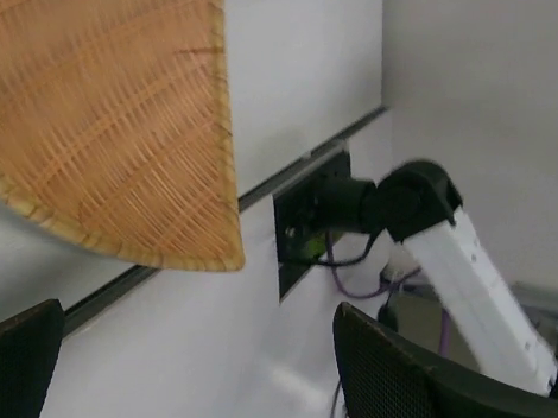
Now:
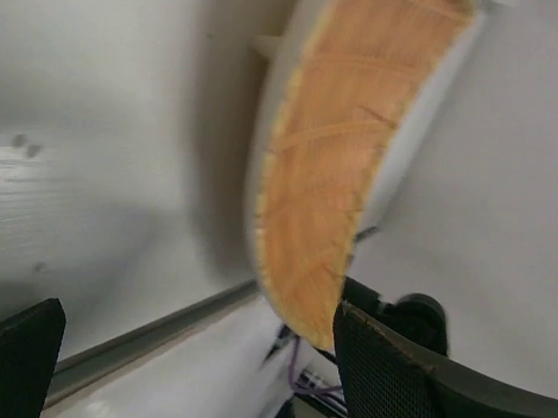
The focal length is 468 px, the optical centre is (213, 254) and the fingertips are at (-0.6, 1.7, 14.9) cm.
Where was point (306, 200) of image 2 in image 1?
[159, 159]
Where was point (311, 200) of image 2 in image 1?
[166, 155]
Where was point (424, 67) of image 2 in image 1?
out of view
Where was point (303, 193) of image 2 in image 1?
[152, 155]
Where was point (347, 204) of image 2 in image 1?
[213, 137]
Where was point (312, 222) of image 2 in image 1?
[182, 171]
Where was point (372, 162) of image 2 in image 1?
[217, 90]
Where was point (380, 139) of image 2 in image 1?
[213, 67]
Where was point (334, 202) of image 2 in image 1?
[197, 143]
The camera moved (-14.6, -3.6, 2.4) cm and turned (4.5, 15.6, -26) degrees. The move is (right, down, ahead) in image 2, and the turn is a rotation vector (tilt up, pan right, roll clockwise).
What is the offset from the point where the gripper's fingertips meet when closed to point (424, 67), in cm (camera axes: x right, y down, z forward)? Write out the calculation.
Match in image 1: out of view, so can't triangulate
Estimated depth ~ 27.8 cm
Right of the camera ~ 12.7 cm
Down from the camera ~ -11.3 cm
From the fingertips = (right, down, depth) - fingertips = (12.7, -11.3, 27.8) - (-0.6, 1.7, 14.9) = (13.3, -13.0, 12.9) cm
Between the fingers? no
